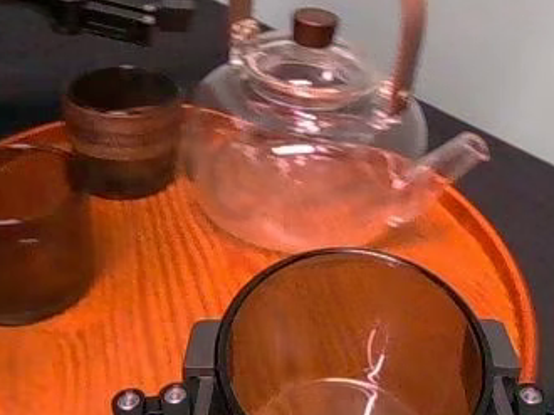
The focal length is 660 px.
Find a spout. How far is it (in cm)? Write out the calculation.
Location: (449, 160)
Edges: (401, 201), (479, 138)
Apparent span = √((479 - 401)² + (201 - 138)²) = 100 px
Actual span ≈ 5.5 cm
Depth = focal length · actual span / apparent span = 660 · 5.5 / 100 = 36.3 cm
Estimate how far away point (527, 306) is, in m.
0.342
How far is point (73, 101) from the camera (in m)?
0.392
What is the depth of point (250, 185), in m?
0.359
